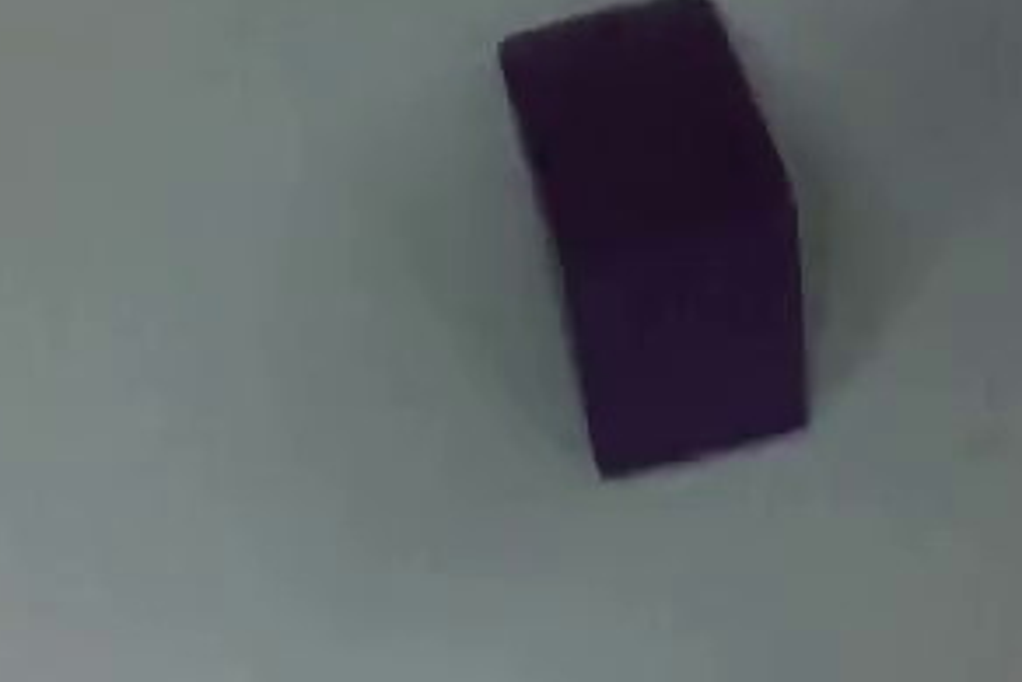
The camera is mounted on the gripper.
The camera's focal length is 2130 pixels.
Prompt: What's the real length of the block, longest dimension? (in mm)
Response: roughly 61 mm

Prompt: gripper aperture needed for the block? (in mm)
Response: roughly 28 mm

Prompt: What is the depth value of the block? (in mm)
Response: roughly 250 mm

